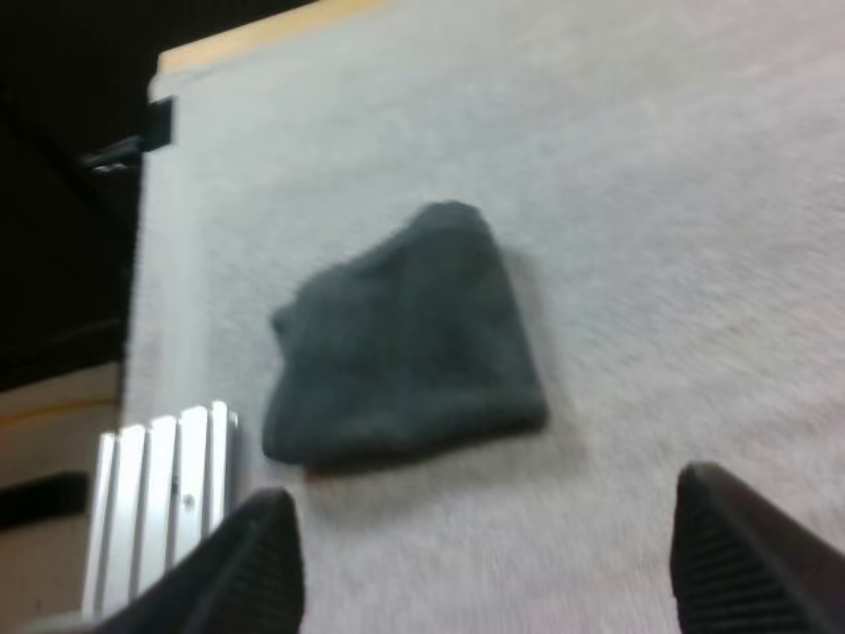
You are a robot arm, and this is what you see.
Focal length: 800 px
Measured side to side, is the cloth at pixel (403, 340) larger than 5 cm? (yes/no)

Yes

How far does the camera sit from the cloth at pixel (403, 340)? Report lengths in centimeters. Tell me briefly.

Depth: 40.4 cm.

